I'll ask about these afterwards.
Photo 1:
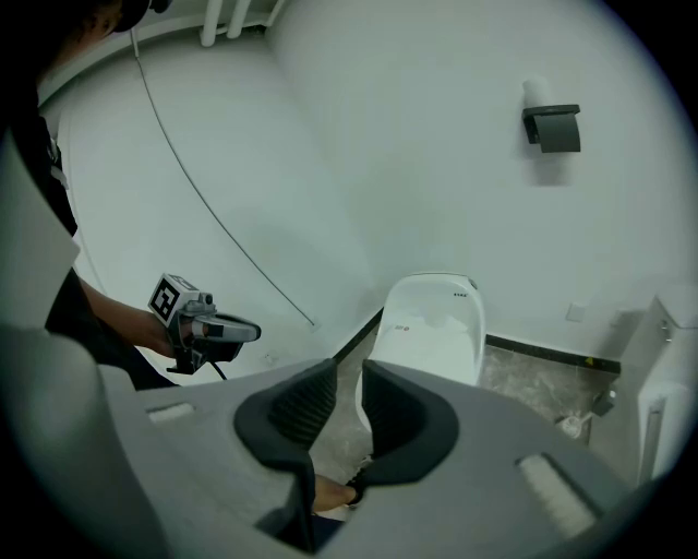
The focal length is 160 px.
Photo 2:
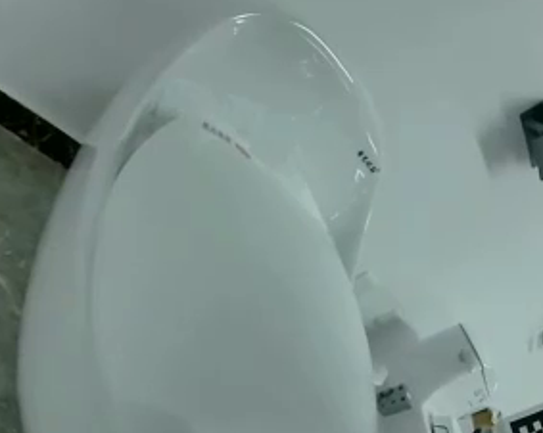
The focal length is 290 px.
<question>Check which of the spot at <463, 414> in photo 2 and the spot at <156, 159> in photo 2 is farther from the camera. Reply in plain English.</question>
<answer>The spot at <463, 414> in photo 2, it's more distant.</answer>
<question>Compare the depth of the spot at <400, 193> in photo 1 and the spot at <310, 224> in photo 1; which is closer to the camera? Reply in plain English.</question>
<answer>The spot at <400, 193> in photo 1 is closer.</answer>
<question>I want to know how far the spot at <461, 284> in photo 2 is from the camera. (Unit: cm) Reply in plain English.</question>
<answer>Roughly 102.9 centimeters.</answer>
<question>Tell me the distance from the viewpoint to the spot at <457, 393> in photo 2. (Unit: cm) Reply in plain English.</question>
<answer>I'd estimate 84.0 centimeters.</answer>
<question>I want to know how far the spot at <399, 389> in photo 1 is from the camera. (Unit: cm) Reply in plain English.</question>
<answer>Roughly 7.2 centimeters.</answer>
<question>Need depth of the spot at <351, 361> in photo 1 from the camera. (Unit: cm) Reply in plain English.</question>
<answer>Approximately 118.8 centimeters.</answer>
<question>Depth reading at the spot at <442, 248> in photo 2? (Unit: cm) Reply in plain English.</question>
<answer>I'd say 94.6 centimeters.</answer>
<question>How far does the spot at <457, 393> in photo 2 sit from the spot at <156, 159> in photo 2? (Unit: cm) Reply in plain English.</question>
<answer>approx 116.6 centimeters</answer>
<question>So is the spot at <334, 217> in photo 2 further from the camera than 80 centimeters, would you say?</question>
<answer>No.</answer>
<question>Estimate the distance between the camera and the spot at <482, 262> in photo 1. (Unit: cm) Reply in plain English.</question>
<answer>Close to 65.4 centimeters.</answer>
